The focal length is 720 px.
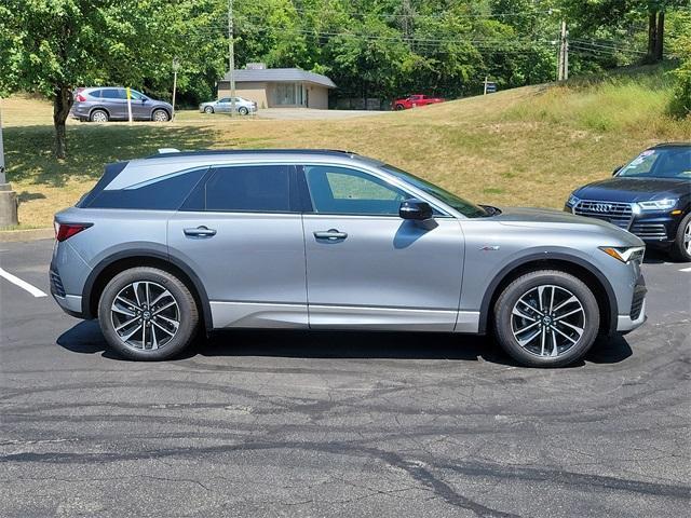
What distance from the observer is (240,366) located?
570 centimetres

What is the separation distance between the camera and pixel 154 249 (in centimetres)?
567

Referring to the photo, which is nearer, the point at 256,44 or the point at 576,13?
the point at 576,13

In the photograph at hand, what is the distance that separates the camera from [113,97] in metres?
31.3

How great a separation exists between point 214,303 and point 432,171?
1284 cm

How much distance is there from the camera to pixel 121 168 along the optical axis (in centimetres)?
603

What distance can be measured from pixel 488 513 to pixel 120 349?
11.4 feet

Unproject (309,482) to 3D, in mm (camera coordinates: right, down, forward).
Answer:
(-187, 1158, 3748)

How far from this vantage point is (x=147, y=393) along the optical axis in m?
5.09

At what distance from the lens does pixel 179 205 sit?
19.1 ft

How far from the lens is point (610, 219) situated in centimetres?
993

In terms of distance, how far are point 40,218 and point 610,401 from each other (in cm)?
1224

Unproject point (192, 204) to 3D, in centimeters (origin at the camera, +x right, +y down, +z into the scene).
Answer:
(-122, -44, 581)

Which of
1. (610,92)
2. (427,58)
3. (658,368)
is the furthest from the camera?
(427,58)

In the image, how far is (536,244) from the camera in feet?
17.8

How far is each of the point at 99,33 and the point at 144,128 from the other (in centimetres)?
735

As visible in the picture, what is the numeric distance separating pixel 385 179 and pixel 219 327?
1.76m

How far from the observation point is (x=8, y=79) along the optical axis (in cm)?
1563

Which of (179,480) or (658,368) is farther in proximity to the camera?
(658,368)

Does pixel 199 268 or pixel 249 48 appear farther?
pixel 249 48

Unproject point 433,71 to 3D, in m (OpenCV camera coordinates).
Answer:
(8.31, -17.70, 68.50)

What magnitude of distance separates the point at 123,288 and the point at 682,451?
411 cm

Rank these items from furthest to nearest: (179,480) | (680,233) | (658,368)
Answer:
1. (680,233)
2. (658,368)
3. (179,480)
